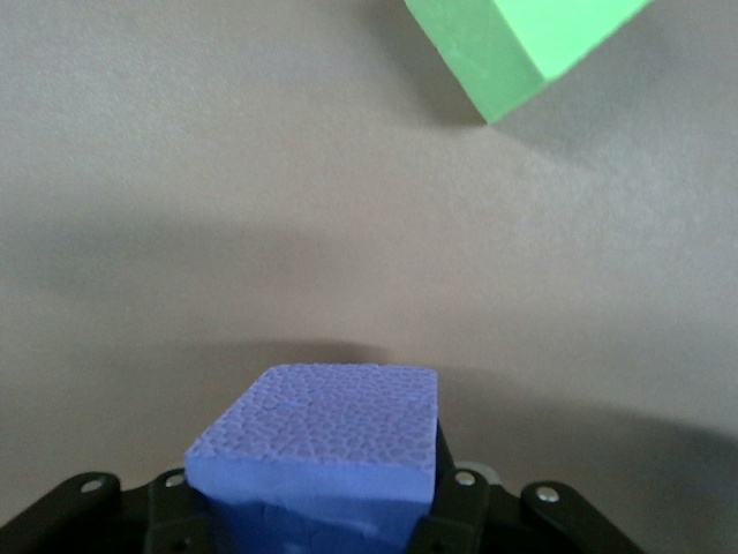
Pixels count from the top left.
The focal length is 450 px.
1. how far away is the spot at (x=319, y=343) from the camera in this shot
Roughly is fine. Spell it out.
nineteen centimetres
2. distance from camera to the spot at (x=400, y=321)? Roughly is fine. Spell it out.
nineteen centimetres
3. Depth to the spot at (x=266, y=251), please. Roughly is fine. Spell it out.
eighteen centimetres
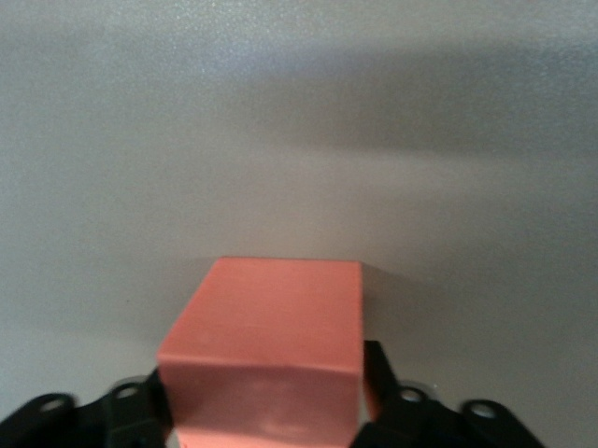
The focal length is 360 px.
4. how far away is the spot at (x=227, y=16) from the camera in this shot
Roughly is fine. Spell it out.
twelve centimetres
5. distance from camera to the spot at (x=174, y=303)? Roughly is fine. Spell it out.
seventeen centimetres
6. Depth to the spot at (x=105, y=400), please. Roughly is fine. Spell it out.
eleven centimetres
